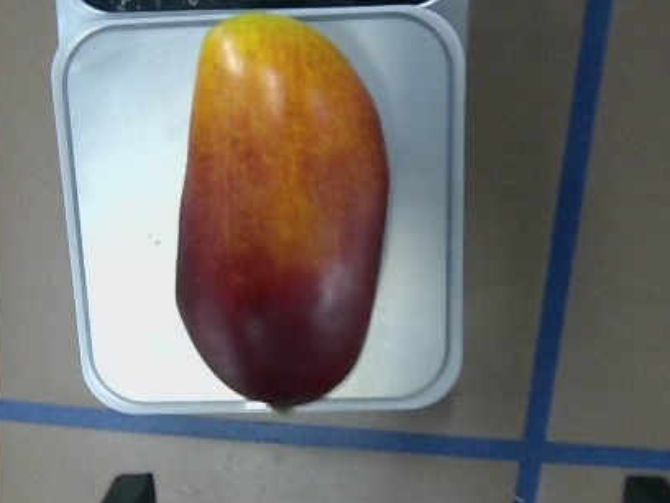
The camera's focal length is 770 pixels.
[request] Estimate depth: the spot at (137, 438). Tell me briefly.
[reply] Roughly 33.6 centimetres from the viewpoint.
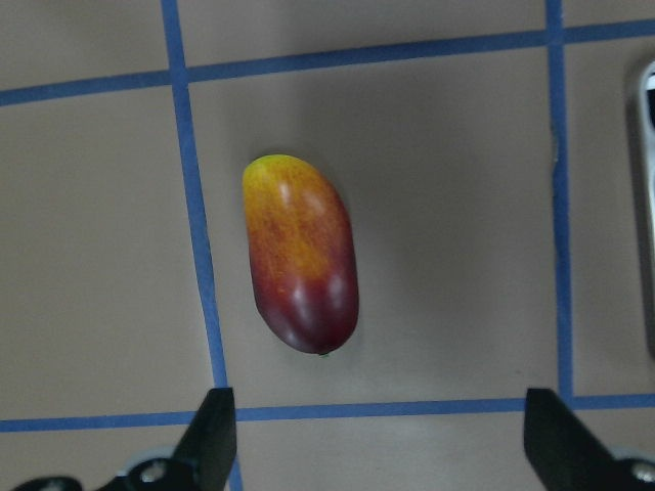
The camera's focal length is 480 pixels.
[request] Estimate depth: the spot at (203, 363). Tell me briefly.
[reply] Roughly 34.8 centimetres from the viewpoint.
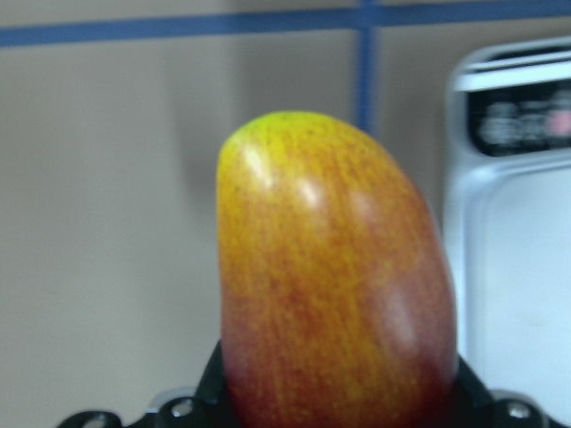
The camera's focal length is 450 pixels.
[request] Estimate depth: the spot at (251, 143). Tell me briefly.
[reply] Roughly 12.3 centimetres from the viewpoint.
